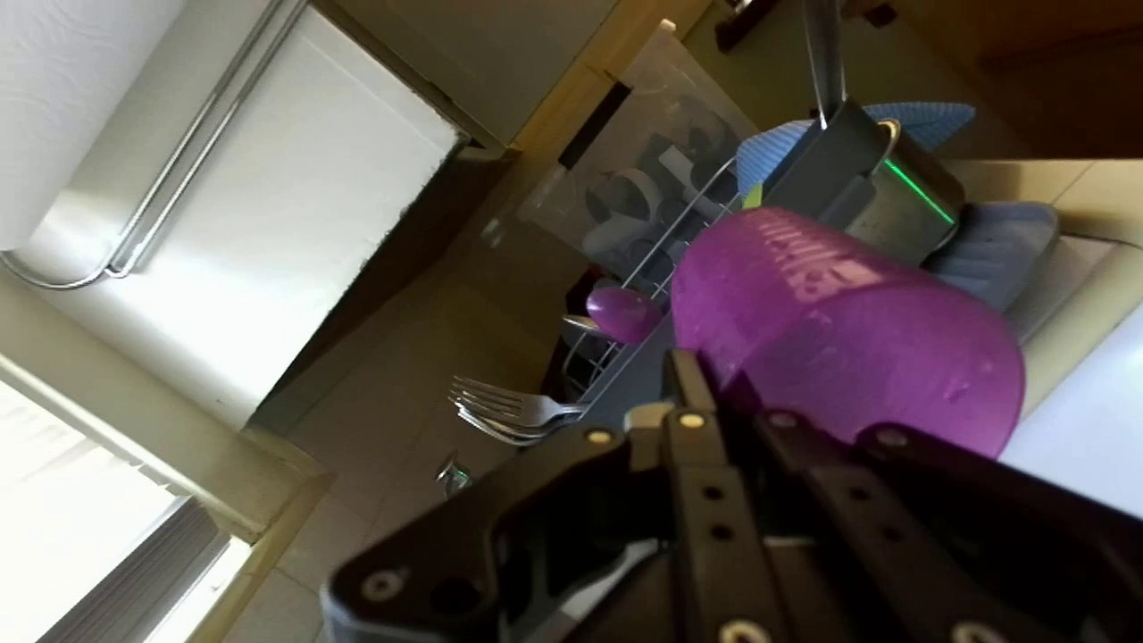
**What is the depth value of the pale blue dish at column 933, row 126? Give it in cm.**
About 53.8 centimeters.

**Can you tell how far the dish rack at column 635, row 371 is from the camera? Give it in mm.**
About 416 millimeters.

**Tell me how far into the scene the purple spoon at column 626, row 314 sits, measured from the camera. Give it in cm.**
Somewhere near 40.8 centimeters.

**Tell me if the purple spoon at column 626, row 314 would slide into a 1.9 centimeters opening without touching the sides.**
Nope.

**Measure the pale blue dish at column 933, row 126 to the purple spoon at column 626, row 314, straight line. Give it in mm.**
Roughly 332 millimeters in a straight line.

